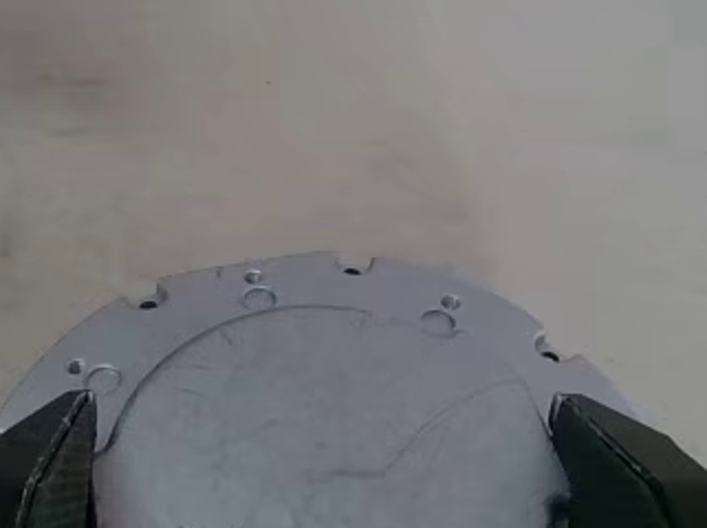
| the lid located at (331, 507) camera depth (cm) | 9.5 |
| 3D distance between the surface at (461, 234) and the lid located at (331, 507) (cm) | 9.0 |
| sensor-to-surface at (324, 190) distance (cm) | 18.1 |
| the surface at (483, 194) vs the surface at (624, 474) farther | surface at (483, 194) |
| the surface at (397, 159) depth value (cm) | 18.9 |
